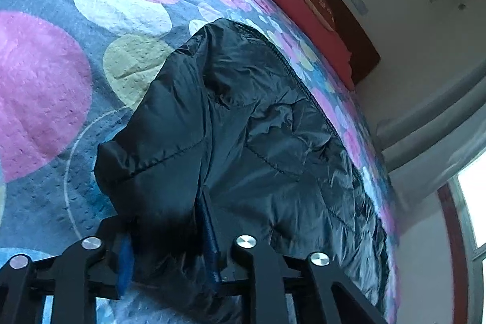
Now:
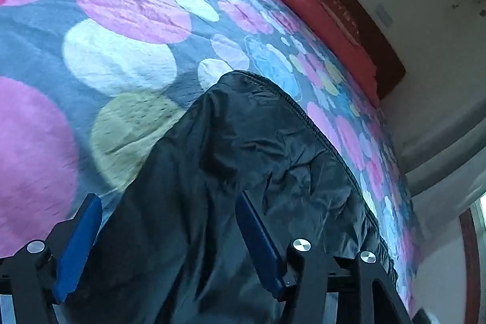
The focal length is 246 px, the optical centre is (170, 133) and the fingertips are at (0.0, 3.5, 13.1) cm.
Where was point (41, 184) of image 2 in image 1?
[57, 96]
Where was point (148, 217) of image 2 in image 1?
[163, 117]
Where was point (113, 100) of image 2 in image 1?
[120, 38]
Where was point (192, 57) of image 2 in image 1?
[183, 16]
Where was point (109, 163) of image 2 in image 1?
[119, 85]
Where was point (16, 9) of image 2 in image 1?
out of view
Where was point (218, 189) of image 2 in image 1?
[215, 99]
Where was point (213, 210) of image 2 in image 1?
[212, 114]
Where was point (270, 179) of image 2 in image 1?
[257, 106]
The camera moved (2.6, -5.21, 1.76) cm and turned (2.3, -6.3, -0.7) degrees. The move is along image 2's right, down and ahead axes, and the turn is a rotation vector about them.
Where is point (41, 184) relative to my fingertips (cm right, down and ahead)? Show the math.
In image 1: (57, 96)
Lens distortion: too large to triangulate
Depth by eye ≈ 14.1 cm
Right of the camera ≈ -8.4 cm
Down from the camera ≈ 3.3 cm
Offset = (right, down, depth) − fingertips = (-8.4, 3.3, 14.1) − (0.0, 3.5, 13.1) = (-8.4, -0.2, 1.0) cm
Between the fingers? no
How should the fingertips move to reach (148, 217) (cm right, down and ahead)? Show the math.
In image 1: (163, 117)
Lens distortion: small
Without the rotation = (163, 117) rotated by (-2.3, 6.3, 0.7) degrees = (190, 127)
Disparity in y = 127 − 217 = -90 px
Pixels from centre = 127 − 133 = -6 px
Depth = (focal length × move down − pixels from centre × move ahead) / disparity = (246 × (-5.21) − (-6) × 1.76) / (-90) = (-1281.66 − (-10.56)) / (-90) = -1271.1 / (-90) = 14.1 cm
Right of the camera ≈ -1.3 cm
Down from the camera ≈ 5.0 cm
Offset = (right, down, depth) − fingertips = (-1.3, 5.0, 14.1) − (0.0, 3.5, 13.1) = (-1.3, 1.5, 1.0) cm
Between the fingers? maybe
